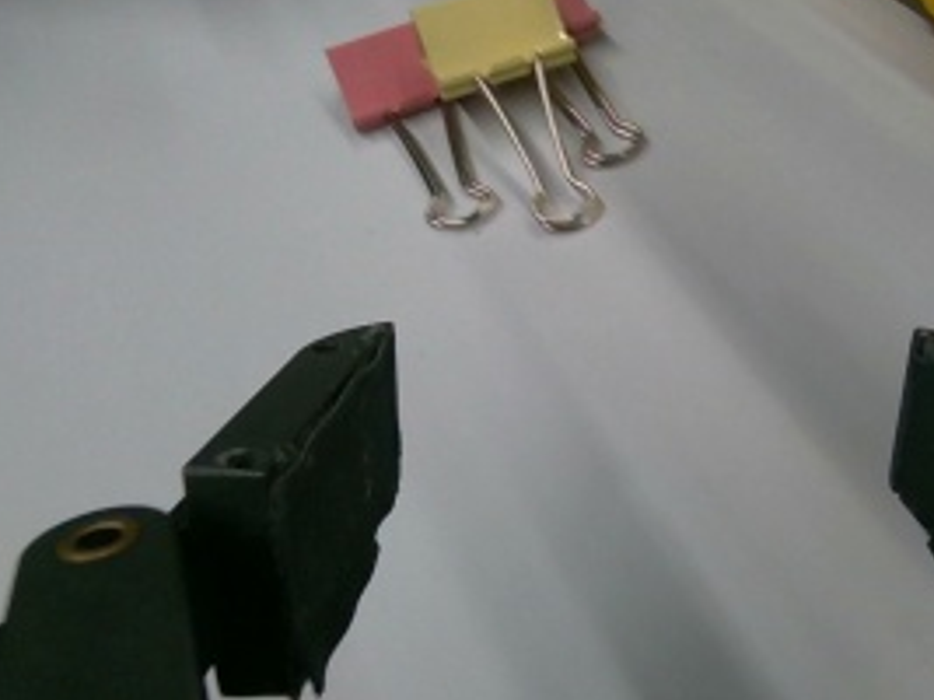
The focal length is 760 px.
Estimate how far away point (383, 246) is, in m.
0.217
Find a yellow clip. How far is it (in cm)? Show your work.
Pixel: (487, 29)
Opposite edges: (428, 56), (558, 15)
Size in pixels = sqrt((558 - 428)^2 + (56 - 15)^2) = 136 px
Actual size: about 4.0 cm
Depth = focal length * actual size / size in pixels = 760 * 4.0 / 136 = 22.4 cm
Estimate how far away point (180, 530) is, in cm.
6.8
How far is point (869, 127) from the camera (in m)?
0.222
